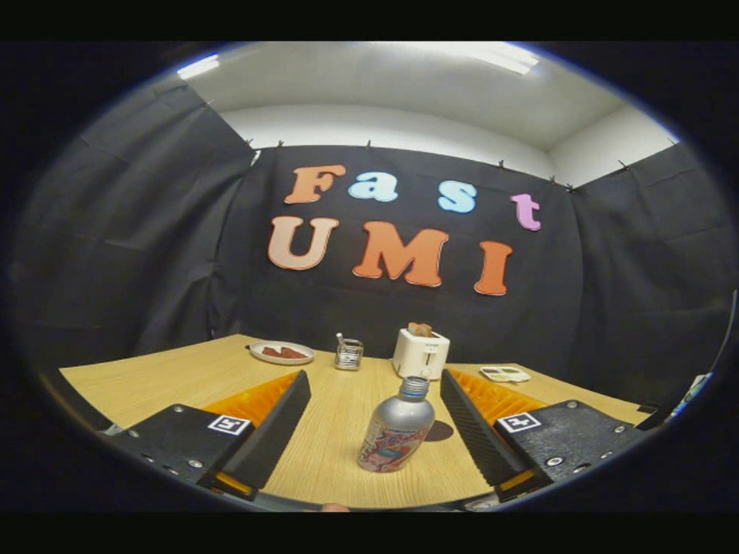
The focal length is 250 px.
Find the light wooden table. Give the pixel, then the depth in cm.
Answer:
(176,377), 35.8 cm

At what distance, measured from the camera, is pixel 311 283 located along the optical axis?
0.994 meters

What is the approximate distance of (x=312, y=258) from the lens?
3.284ft

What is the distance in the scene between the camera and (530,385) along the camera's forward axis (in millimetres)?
602

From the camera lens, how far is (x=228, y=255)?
3.298ft

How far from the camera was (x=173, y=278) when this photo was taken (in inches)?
31.22

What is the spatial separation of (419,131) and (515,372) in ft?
4.619

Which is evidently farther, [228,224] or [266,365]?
[228,224]

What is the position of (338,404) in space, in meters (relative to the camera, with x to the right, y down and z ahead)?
(-0.061, 0.288, 0.436)

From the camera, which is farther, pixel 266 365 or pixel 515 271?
pixel 515 271

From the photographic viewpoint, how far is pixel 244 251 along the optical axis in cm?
101.8

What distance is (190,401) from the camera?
0.292 m

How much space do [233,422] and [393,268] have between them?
92.6 cm

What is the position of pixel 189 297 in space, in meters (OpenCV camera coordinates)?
(-0.784, 0.093, 0.897)

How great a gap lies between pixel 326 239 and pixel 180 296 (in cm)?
68.3

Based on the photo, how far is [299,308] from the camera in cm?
98.9

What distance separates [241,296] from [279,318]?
22.2 centimetres

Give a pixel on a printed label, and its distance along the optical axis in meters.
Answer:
(391, 448), 0.207 meters
